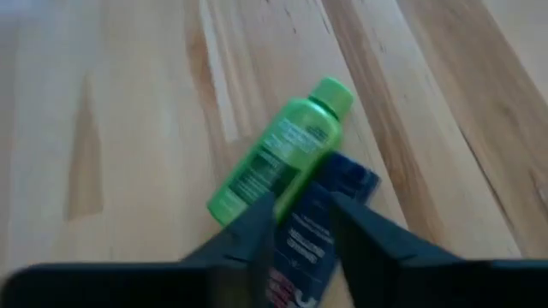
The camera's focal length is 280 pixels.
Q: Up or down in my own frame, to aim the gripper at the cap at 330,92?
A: Up
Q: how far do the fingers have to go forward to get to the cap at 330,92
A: Approx. 51 millimeters
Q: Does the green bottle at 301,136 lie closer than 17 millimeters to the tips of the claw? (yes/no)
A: No
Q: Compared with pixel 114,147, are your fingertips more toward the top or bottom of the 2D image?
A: Bottom
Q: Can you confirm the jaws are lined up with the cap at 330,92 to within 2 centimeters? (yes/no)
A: No
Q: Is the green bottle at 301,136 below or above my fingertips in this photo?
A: Above
